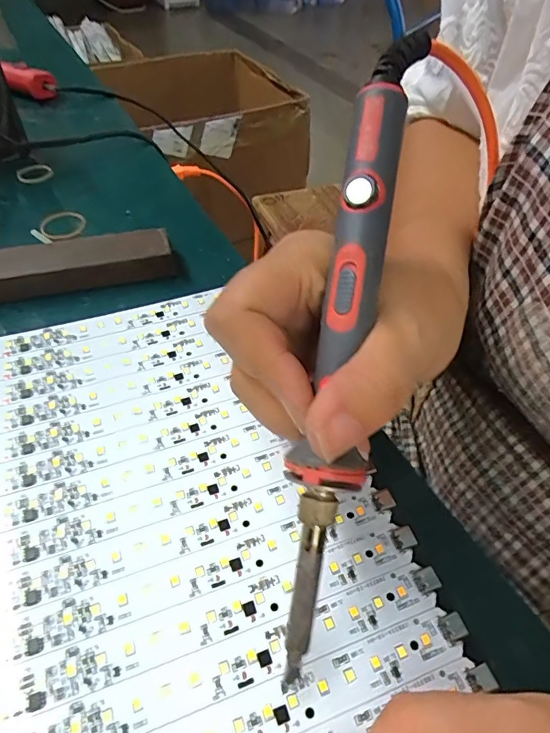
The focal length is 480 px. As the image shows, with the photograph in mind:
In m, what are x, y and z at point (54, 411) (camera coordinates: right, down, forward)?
(-0.110, 0.022, 0.238)

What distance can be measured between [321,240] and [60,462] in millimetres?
154

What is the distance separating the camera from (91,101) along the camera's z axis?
51.3cm

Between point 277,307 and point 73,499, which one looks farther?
point 73,499

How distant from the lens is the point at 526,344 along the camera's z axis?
212 mm

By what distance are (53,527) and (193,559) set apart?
6.1 centimetres

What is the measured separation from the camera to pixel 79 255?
301 mm

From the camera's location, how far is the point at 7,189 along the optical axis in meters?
0.389

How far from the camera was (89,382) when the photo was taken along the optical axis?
0.251m

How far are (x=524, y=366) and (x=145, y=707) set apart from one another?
0.655 feet

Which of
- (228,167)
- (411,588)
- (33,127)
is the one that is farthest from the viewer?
(228,167)

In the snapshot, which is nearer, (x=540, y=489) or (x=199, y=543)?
(x=199, y=543)

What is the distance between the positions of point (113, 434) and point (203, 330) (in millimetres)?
79

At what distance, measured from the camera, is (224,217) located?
1.071 meters

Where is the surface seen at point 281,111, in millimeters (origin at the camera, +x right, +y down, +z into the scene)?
(13, -532, 996)

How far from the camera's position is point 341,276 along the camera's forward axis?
0.519 feet

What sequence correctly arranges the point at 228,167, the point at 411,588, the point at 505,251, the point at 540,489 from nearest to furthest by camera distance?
the point at 411,588, the point at 505,251, the point at 540,489, the point at 228,167

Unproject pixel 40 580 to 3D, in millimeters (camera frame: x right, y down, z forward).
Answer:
(-91, 83, 185)

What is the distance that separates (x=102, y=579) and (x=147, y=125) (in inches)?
35.12

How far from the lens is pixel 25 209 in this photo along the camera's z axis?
368 mm

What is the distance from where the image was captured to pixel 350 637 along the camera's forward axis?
0.566ft

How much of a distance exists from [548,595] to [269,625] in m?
0.172

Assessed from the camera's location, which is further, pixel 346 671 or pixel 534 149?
pixel 534 149
